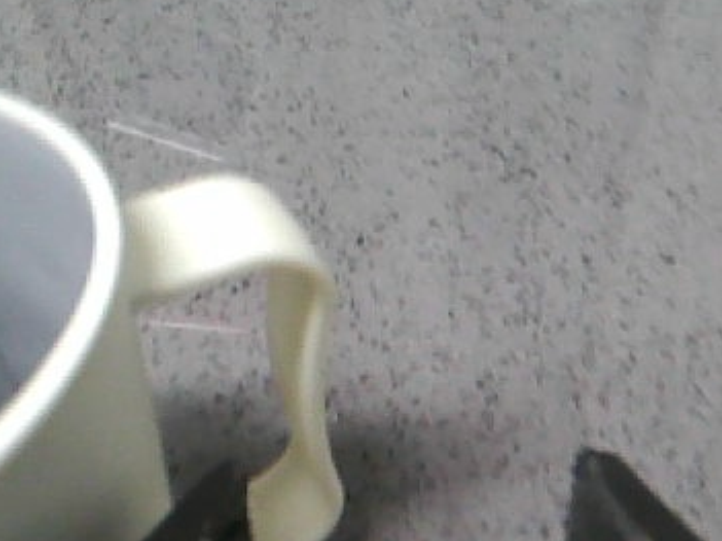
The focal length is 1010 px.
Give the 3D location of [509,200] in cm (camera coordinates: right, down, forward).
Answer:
(3.9, -1.8, 26.5)

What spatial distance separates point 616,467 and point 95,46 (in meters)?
0.26

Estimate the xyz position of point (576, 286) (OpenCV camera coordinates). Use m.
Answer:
(0.052, 0.004, 0.241)

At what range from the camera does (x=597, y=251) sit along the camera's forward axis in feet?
0.82

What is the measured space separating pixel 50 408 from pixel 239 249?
3.7cm

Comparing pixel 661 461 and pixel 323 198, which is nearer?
pixel 661 461

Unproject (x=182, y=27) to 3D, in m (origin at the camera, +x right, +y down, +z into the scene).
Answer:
(-0.057, -0.078, 0.328)

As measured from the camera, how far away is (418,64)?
1.025ft

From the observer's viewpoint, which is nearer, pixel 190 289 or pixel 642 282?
pixel 190 289

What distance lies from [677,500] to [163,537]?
0.437ft

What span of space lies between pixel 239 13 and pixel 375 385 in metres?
0.16

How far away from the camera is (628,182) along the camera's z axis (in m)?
0.27

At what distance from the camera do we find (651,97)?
0.981ft

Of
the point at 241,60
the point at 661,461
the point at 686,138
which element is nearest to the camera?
the point at 661,461

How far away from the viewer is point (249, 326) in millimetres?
234

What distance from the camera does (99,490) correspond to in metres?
0.11

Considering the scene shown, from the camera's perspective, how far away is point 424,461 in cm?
20.6

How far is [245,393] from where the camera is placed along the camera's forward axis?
0.22 meters

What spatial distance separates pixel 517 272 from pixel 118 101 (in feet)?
0.43

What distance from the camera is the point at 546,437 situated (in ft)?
0.69

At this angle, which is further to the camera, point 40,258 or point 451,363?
point 451,363

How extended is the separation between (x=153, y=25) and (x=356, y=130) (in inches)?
3.40

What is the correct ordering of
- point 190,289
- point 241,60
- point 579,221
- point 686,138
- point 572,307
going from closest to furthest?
1. point 190,289
2. point 572,307
3. point 579,221
4. point 686,138
5. point 241,60
